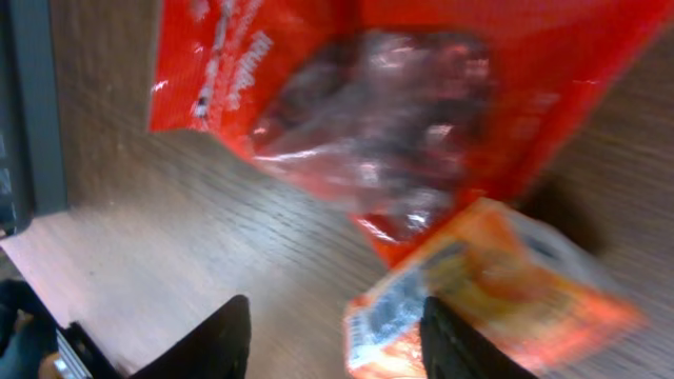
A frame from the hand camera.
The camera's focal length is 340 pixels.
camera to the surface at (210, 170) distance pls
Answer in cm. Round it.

about 22 cm

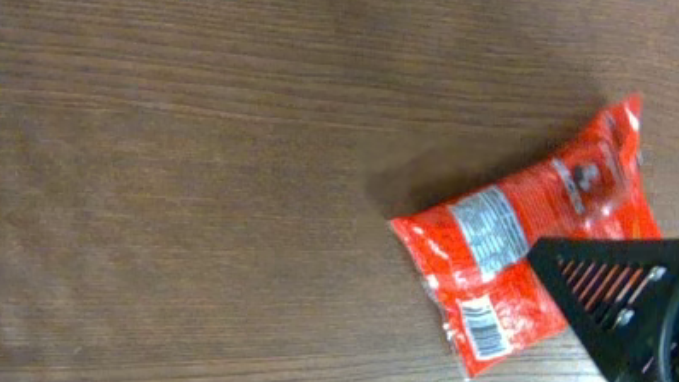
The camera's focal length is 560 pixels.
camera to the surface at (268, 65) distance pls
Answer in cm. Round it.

about 31 cm

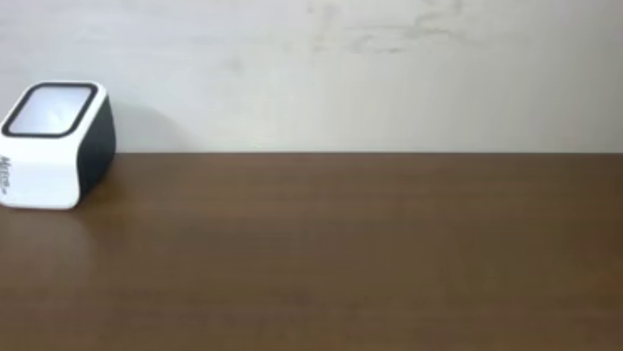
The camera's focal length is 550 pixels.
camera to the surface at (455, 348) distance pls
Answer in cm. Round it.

about 34 cm

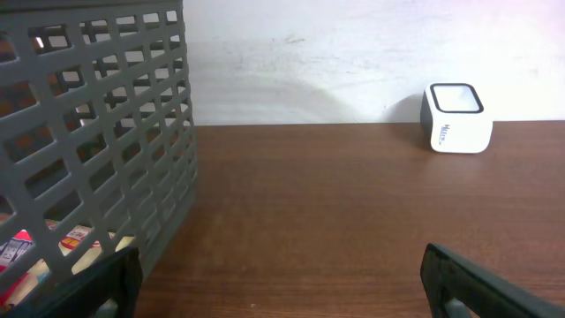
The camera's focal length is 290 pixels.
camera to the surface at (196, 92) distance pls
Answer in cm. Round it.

about 63 cm

